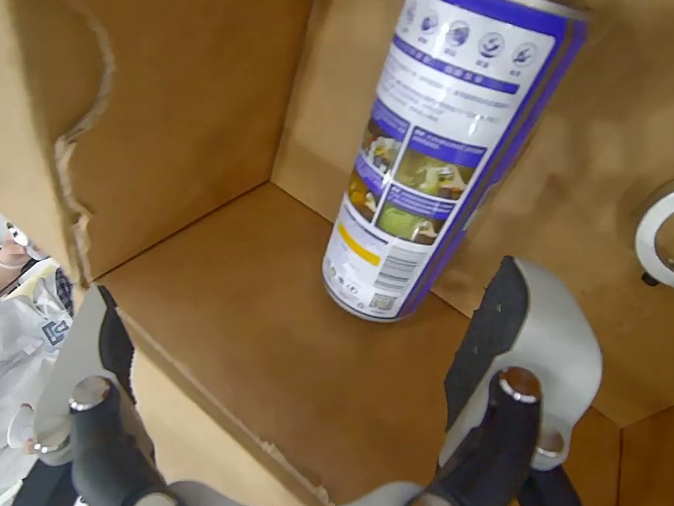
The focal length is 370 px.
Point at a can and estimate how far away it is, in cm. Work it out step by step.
Position in the image: (446, 143)
Endpoints: (391, 39), (535, 123)
Size in pixels = sqrt((535 - 391)^2 + (123 - 39)^2) = 167 px
Physical size: about 6.1 cm
Distance from the camera = focal length * physical size / size in pixels = 370 * 6.1 / 167 = 13.5 cm
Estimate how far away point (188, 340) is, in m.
0.191
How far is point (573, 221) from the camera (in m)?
0.181
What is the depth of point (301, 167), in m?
0.265
